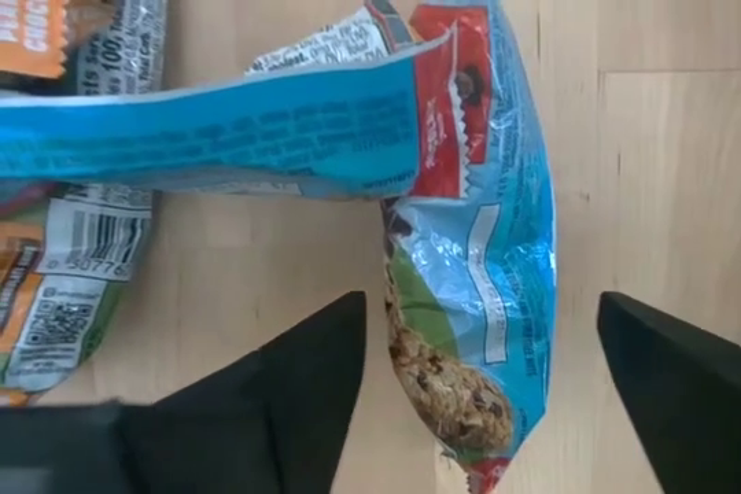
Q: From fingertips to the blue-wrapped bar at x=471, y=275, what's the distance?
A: 23 mm
